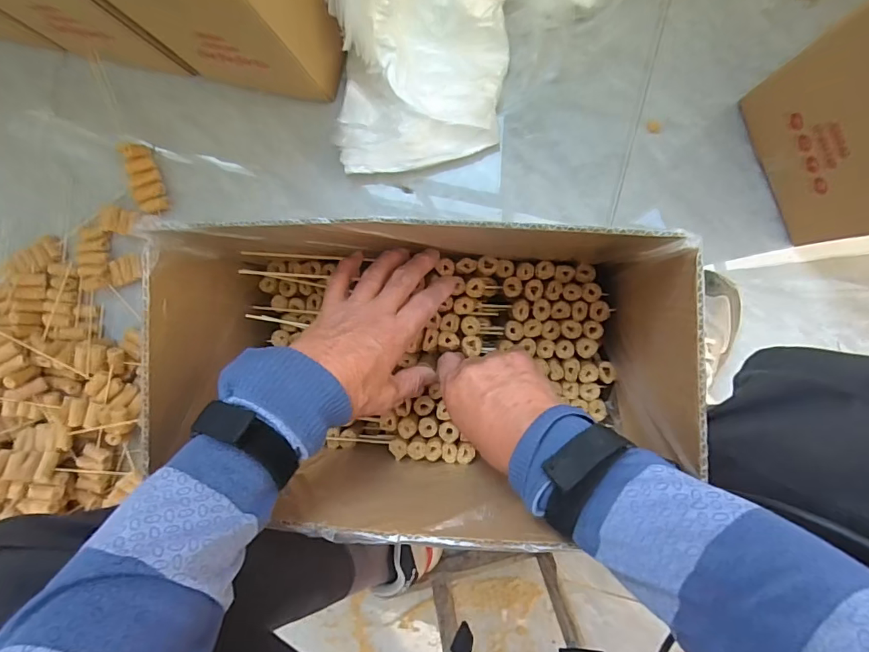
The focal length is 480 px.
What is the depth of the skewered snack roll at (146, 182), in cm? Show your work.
Opposite edges: (134, 143), (155, 214)
Physical size ≈ 10.1 cm
Size in the image = √((155 − 134)² + (214 − 143)²) = 74 px
Distance = focal length × physical size / size in the image = 480 × 10.1 / 74 = 65.5 cm
